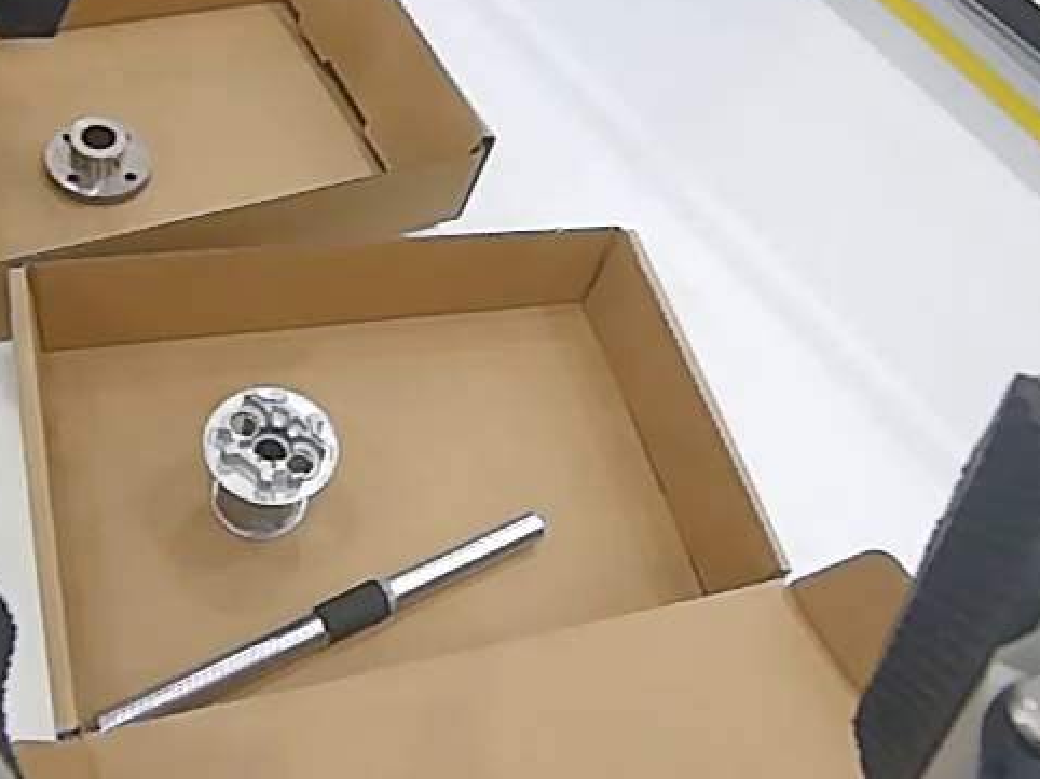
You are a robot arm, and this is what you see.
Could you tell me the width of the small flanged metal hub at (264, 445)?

Best guess: 5.4 cm.

